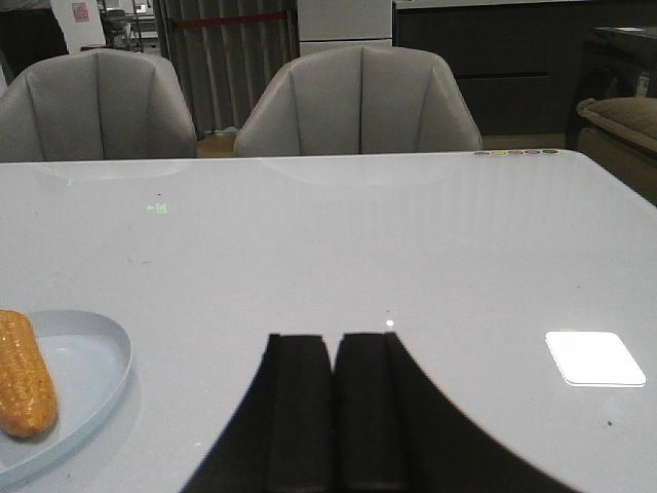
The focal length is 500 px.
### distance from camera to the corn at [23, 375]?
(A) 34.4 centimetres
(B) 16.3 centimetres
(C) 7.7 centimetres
A

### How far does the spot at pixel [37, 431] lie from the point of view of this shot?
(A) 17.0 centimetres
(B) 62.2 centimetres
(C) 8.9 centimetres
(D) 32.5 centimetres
D

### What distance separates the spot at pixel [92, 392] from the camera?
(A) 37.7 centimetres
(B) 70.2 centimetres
A

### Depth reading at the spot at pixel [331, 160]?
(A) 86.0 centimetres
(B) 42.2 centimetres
A

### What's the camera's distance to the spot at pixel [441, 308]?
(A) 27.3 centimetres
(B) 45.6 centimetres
B

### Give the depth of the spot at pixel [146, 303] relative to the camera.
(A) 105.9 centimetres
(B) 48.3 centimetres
B

